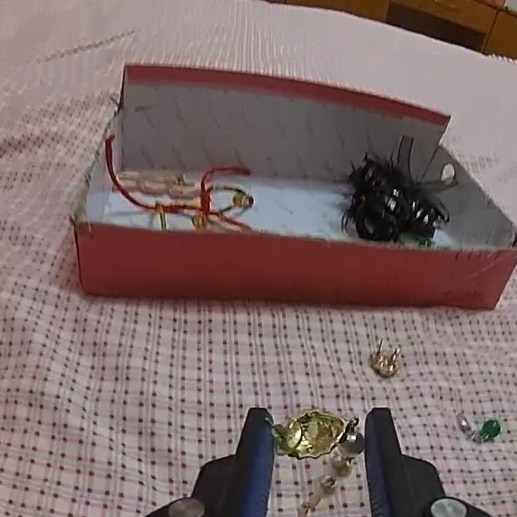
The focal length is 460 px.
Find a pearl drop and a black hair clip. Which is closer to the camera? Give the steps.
Pearl drop: at (312, 437), depth ≈ 11.8 cm
Black hair clip: at (392, 204), depth ≈ 30.8 cm
Depths: 11.8 < 30.8
Closer to the camera: pearl drop
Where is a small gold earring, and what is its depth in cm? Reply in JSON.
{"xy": [386, 359], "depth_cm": 23.4}
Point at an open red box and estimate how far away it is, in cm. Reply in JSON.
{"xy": [292, 270], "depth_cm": 23.2}
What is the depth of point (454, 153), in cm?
48.3
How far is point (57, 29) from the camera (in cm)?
57.0
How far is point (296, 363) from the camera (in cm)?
21.8
